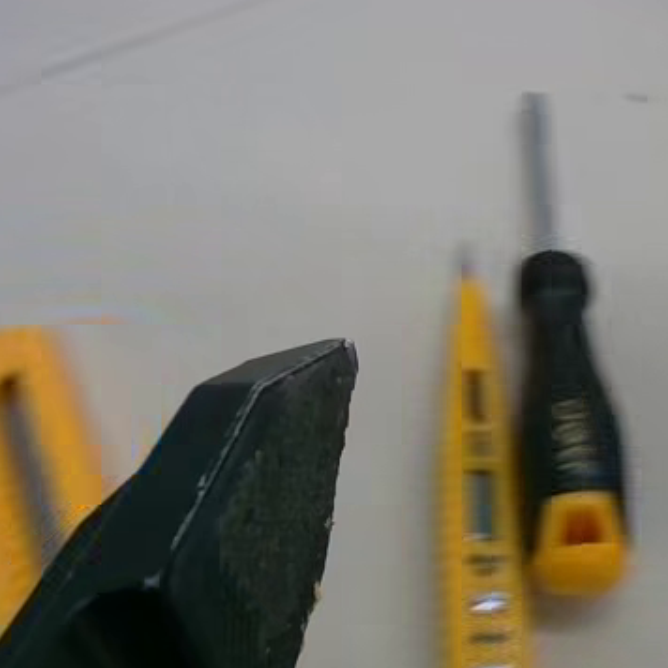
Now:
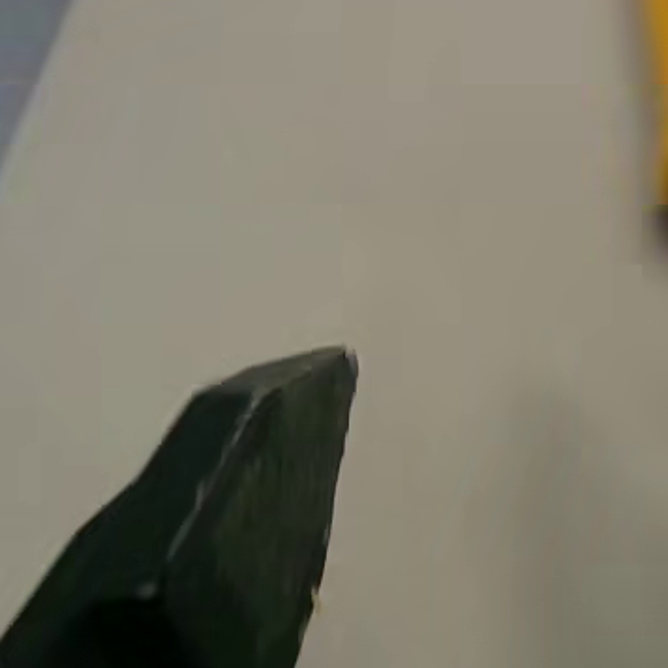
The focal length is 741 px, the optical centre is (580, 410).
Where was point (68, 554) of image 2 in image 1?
on the gripper
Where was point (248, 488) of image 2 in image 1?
on the gripper
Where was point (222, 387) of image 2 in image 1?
on the gripper
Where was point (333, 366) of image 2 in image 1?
on the gripper
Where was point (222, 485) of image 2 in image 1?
on the gripper
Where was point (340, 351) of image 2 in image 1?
on the gripper
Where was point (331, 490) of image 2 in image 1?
on the gripper
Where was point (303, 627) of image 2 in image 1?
on the gripper
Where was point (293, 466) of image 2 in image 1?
on the gripper
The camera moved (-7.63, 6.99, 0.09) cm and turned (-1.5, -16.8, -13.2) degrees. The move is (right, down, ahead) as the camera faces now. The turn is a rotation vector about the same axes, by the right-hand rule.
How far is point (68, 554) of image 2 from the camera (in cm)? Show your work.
In image 1: it moves with the camera, so can't triangulate
Depth by eye ≈ 5.6 cm
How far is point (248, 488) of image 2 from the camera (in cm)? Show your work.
In image 1: it moves with the camera, so can't triangulate
Depth by eye ≈ 6.4 cm
